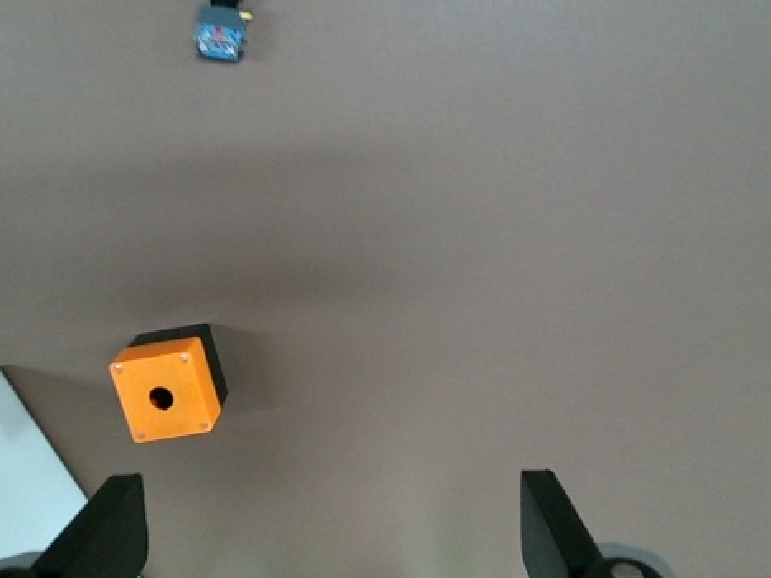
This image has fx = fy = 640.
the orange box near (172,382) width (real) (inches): 3.6
